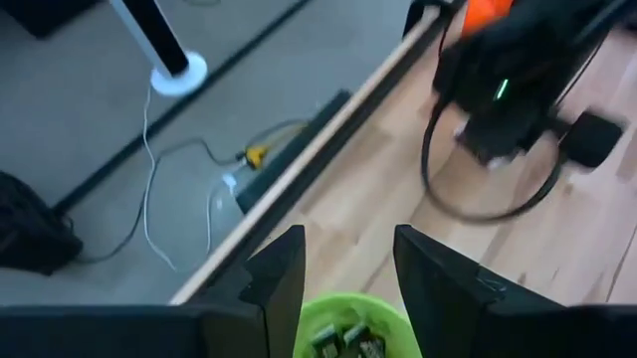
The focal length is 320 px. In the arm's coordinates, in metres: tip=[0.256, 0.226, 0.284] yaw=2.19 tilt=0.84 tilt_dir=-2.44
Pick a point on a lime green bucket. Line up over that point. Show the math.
Lime green bucket: pixel (339, 309)
Where the gripper would land: (353, 311)
Gap right in the image: about -0.012 m
Gap up in the image: about 0.001 m
Image right, in the arm's axes = (cos(yaw), sin(yaw)) = (cos(2.19), sin(2.19)) = (-0.580, 0.814)
Image up, in the arm's axes = (-sin(yaw), cos(yaw)) = (-0.814, -0.580)
Move = gap right * image right + gap up * image up = -0.012 * (-0.580, 0.814) + 0.001 * (-0.814, -0.580) = (0.006, -0.010) m
Goal = tip + move = (0.256, 0.226) + (0.006, -0.010) = (0.262, 0.216) m
Length of the move = sqrt(0.006^2 + (-0.010)^2) = 0.012 m
Lined up already (within 0.02 m)? 0.012 < 0.02, so yes
